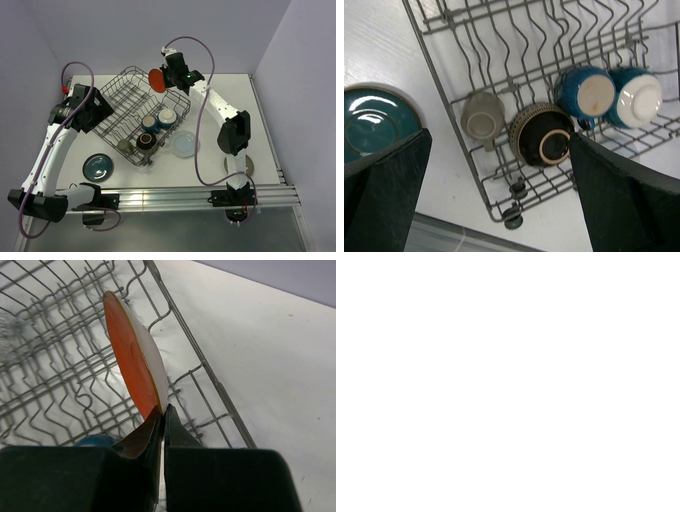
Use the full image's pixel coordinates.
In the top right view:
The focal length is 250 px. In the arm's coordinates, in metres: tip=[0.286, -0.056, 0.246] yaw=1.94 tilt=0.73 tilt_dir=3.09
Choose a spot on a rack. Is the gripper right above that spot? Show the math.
Rack: at (497, 30)
Going straight down, the gripper lands at: (452, 84)
Offset right in the image: about 0.070 m
Offset up in the image: about 0.080 m
Image right, in the arm's axes = (cos(yaw), sin(yaw)) = (cos(1.94), sin(1.94)) = (-0.361, 0.933)
Image up, in the arm's axes = (-sin(yaw), cos(yaw)) = (-0.933, -0.361)
Move = offset right * image right + offset up * image up = 0.070 * (-0.361, 0.933) + 0.080 * (-0.933, -0.361) = (-0.100, 0.036) m
New position = tip + move = (0.286, -0.056) + (-0.100, 0.036) = (0.186, -0.020) m
Length of the move = sqrt((-0.100)^2 + 0.036^2) = 0.106 m
Lined up (within 0.02 m)? 0.106 >= 0.02, so no
